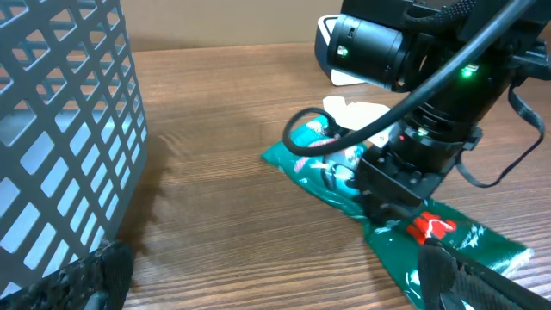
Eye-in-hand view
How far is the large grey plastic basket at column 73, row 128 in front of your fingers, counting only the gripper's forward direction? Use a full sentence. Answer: The fingertips would come level with the large grey plastic basket at column 73, row 128 after a forward move of 4.4 in.
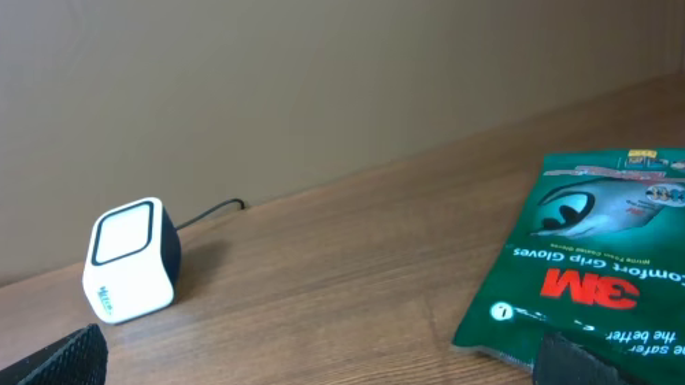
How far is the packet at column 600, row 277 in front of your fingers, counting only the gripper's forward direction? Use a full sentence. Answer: The fingertips would come level with the packet at column 600, row 277 after a forward move of 7.3 in.
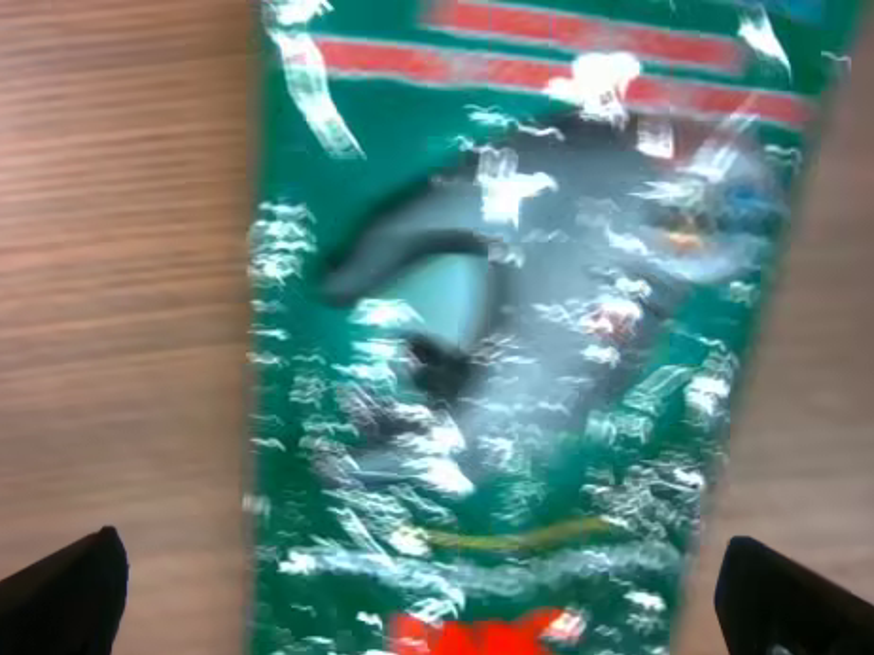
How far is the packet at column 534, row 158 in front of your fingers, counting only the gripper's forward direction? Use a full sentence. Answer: The fingertips would come level with the packet at column 534, row 158 after a forward move of 2.8 in.
